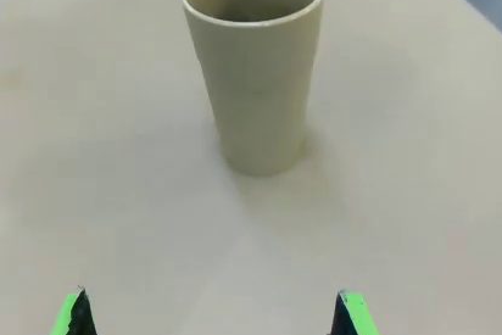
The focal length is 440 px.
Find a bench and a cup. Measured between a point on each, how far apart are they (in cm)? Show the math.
Bench: pixel (433, 169), depth ≈ 34.2 cm
Cup: pixel (252, 60), depth ≈ 24.9 cm
Difference in the image plane ≈ 17.3 cm
Depth difference = 34.2 - 24.9 = 9.3 cm
Distance = √(difference in the image plane² + depth difference²) = √(17.3² + 9.3²) = 19.6 cm
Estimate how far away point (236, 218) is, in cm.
33.8
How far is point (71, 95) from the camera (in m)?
0.441
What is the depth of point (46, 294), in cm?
31.7
